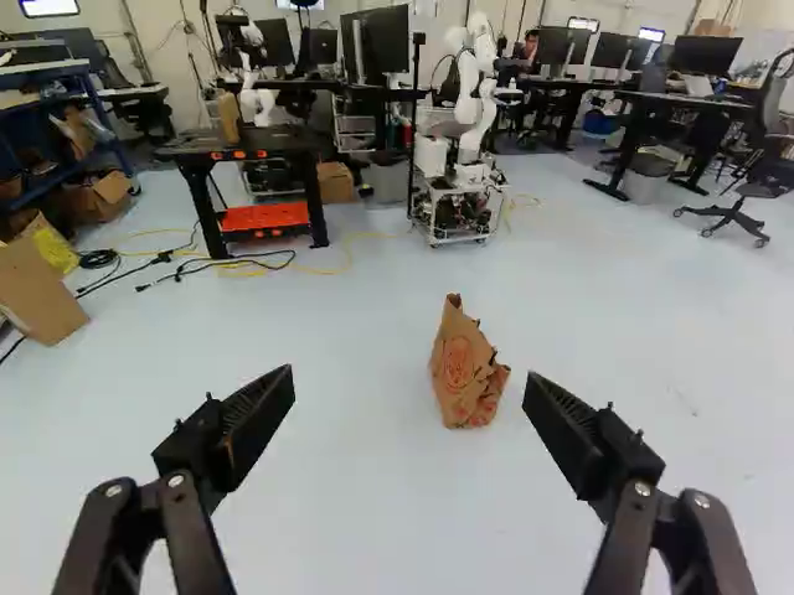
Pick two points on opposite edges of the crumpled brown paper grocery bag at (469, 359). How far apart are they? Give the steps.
Actual size ≈ 40.1 cm
Endpoints: (469, 316), (469, 428)
Apparent size = 428 - 316 = 112 px
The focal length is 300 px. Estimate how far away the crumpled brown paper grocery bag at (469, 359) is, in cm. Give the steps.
Distance = focal length · actual size / apparent size = 300 · 40.1 / 112 = 107.4 cm
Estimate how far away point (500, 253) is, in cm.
204.0
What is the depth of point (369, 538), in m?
0.821
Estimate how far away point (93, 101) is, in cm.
218.5
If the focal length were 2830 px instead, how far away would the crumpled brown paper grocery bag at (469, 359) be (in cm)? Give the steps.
Distance = focal length · actual size / apparent size = 2830 · 40.1 / 112 = 1013.2 cm
